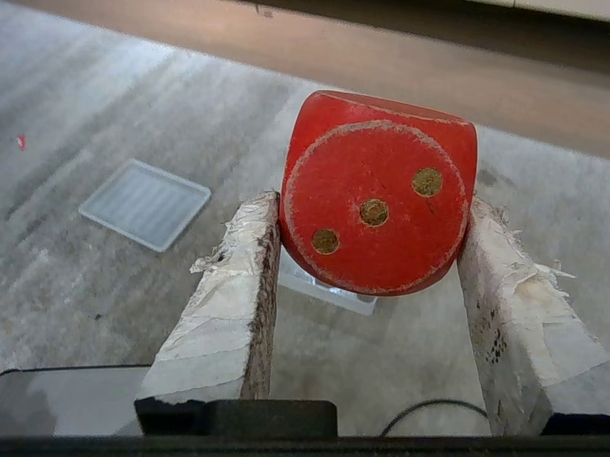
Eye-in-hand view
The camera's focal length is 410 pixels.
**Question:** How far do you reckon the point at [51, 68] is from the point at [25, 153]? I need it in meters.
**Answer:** approx. 0.4 m

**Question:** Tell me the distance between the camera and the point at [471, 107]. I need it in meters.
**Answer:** approx. 1.0 m

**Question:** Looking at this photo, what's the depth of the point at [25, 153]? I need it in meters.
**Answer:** approx. 1.1 m

